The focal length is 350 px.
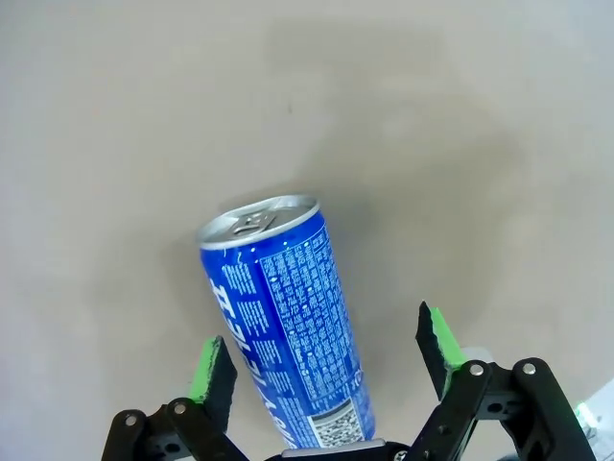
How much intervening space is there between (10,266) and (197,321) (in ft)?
0.45

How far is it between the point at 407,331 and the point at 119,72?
19.9cm

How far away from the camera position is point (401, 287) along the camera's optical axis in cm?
17.3

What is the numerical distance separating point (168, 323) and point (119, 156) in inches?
3.67

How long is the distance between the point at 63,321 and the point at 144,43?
0.17 meters

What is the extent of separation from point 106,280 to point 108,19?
13.8cm

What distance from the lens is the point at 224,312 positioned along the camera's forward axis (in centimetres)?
12.9

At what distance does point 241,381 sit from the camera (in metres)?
0.19

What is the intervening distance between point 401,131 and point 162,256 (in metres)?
0.13

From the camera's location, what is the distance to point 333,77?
0.457 feet

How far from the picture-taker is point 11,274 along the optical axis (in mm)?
169

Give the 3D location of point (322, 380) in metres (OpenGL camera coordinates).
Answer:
(0.006, -0.058, -0.132)

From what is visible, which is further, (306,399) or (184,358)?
(184,358)

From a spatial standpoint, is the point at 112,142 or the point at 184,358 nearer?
the point at 112,142

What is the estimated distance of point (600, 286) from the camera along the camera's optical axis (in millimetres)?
179

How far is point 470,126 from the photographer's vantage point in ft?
0.48

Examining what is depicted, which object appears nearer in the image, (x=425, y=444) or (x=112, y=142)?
(x=425, y=444)

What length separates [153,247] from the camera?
0.16m

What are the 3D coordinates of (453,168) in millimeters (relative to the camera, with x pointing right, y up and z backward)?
(68, 32, -153)

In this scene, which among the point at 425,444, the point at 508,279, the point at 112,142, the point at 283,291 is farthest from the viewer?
the point at 508,279

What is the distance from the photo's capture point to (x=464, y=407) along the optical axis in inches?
3.14

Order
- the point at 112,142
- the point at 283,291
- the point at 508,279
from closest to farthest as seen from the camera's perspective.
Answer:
the point at 283,291, the point at 112,142, the point at 508,279

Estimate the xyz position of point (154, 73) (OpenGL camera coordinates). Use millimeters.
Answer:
(-70, 74, -136)
